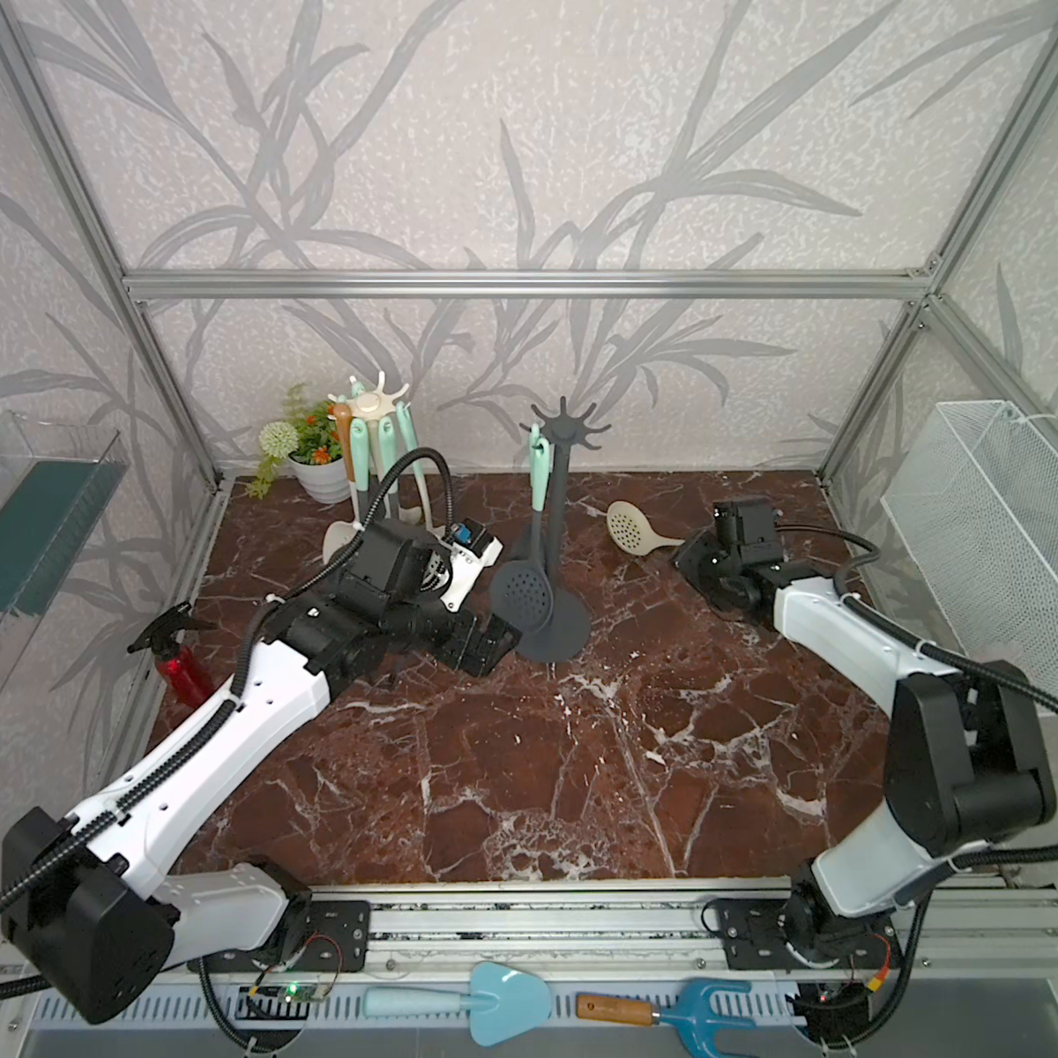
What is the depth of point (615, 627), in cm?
101.8
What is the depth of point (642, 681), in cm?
96.2
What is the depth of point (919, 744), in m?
0.47
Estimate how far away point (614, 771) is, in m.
0.88
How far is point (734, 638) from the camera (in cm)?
101.1
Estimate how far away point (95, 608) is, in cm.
92.8
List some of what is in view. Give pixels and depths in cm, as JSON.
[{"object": "cream skimmer wooden handle", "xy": [344, 412], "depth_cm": 72.7}, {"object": "aluminium base rail", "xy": [573, 931], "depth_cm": 76.4}, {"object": "cream utensil rack", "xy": [375, 405], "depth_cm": 74.3}, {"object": "blue garden fork wooden handle", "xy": [696, 993], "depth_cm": 69.9}, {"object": "red spray bottle", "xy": [163, 637], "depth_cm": 83.4}, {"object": "white pot with flowers", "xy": [313, 456], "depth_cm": 109.7}]
